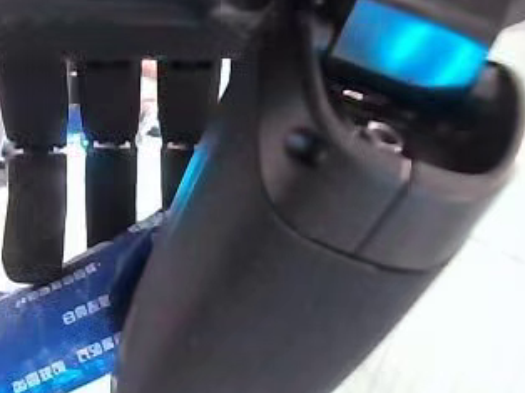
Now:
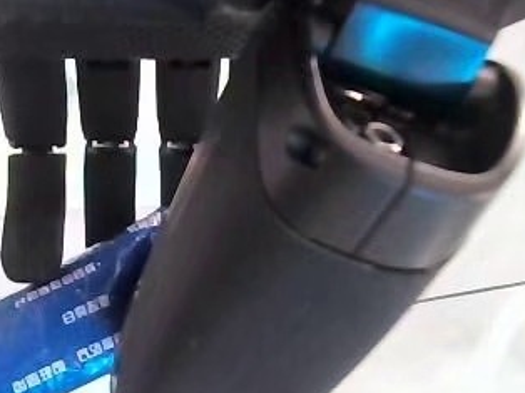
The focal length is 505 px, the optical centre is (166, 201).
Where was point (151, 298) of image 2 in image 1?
on the gripper
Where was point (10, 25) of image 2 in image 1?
on the gripper
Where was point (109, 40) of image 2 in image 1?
on the gripper
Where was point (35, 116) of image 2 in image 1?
on the gripper
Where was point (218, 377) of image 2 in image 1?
on the gripper
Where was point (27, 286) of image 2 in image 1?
on the gripper
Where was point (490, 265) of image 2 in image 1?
out of view
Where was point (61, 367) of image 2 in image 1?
on the gripper
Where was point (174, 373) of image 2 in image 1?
on the gripper
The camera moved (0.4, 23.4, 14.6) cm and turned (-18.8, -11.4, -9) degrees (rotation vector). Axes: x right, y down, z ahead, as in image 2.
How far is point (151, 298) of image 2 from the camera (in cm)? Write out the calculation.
Same point in image 1: it moves with the camera, so can't triangulate
Estimated depth ≈ 7.1 cm
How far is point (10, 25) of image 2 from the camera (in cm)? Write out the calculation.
Same point in image 1: it moves with the camera, so can't triangulate
Estimated depth ≈ 5.2 cm
